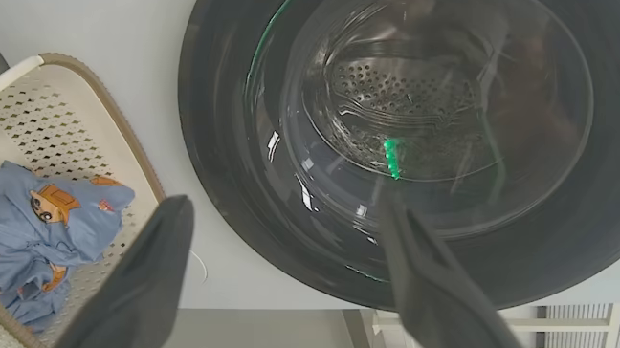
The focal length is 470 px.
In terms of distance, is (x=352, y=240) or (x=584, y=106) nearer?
(x=584, y=106)

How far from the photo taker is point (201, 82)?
425 millimetres

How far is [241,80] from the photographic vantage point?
16.83 inches

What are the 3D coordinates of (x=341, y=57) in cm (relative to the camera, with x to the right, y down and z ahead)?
(3.2, -11.9, 47.7)

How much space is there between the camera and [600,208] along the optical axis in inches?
17.84

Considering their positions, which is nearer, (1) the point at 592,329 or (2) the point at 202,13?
(2) the point at 202,13

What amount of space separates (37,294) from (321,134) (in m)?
0.330

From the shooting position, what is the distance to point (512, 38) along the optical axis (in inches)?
16.50

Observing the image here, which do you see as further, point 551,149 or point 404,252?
point 551,149

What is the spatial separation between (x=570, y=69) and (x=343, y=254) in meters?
0.296

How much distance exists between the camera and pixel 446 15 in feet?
1.394

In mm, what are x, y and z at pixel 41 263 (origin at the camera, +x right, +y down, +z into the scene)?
(-258, 86, 456)

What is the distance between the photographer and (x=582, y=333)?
1735 millimetres

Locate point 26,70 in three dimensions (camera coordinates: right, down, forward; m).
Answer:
(-0.241, -0.087, 0.384)

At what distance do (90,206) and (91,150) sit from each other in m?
0.073

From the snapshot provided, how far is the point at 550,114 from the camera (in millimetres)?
449

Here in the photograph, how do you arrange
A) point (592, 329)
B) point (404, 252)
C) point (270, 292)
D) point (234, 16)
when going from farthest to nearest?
1. point (592, 329)
2. point (270, 292)
3. point (234, 16)
4. point (404, 252)

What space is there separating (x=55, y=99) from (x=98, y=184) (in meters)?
0.104

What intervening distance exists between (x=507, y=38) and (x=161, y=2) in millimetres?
317

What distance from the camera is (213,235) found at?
612 mm

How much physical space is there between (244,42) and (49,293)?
0.334 meters

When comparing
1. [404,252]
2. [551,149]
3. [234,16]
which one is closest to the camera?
[404,252]

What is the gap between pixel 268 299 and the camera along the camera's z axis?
2.199ft
